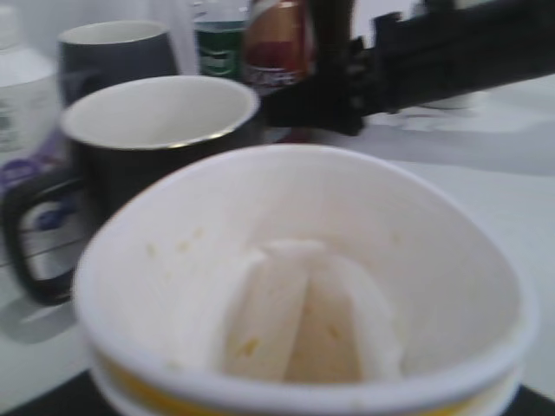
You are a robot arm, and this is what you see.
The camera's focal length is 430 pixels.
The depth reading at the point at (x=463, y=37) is 0.24 m.
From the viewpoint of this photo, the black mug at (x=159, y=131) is 0.20 m away.
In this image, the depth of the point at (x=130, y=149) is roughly 0.14 m.
